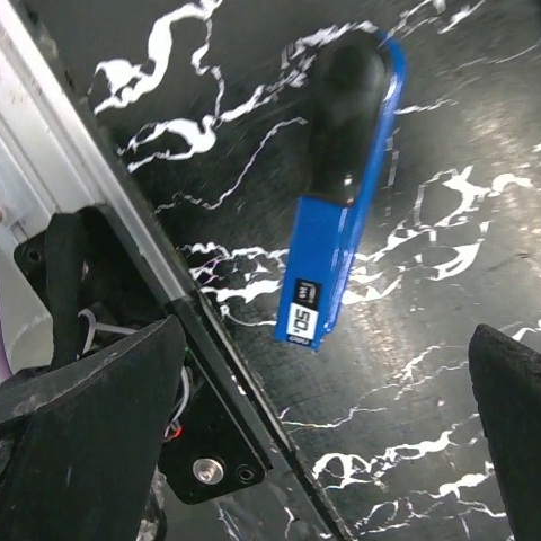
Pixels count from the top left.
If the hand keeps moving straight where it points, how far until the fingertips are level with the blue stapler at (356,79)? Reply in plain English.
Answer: Looking down the gripper's axis, the fingertips are behind the blue stapler at (356,79) by 9 cm.
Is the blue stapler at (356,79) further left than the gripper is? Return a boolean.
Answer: false
